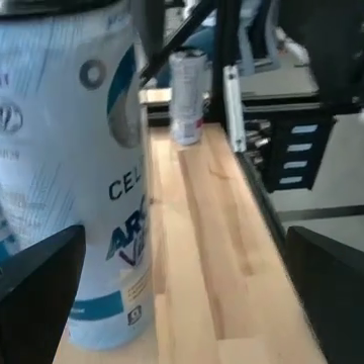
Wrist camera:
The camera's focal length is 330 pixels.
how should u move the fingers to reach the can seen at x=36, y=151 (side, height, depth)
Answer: Left 1.8 inches; up 1.3 inches; back 0.2 inches
